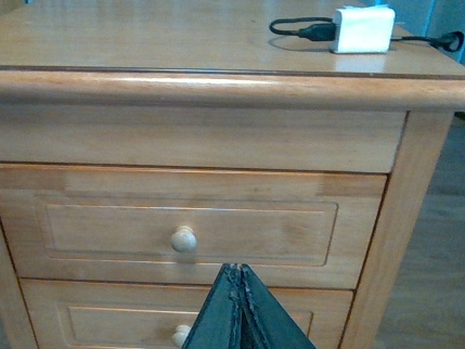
From the image, estimate how long the drawer @ <78, 223> really is. Use centimetres. Just the number.
Answer: 37.2
Where along the depth axis is the white charger, counting from the camera? Use centimetres. Just the number.
Answer: 37.8
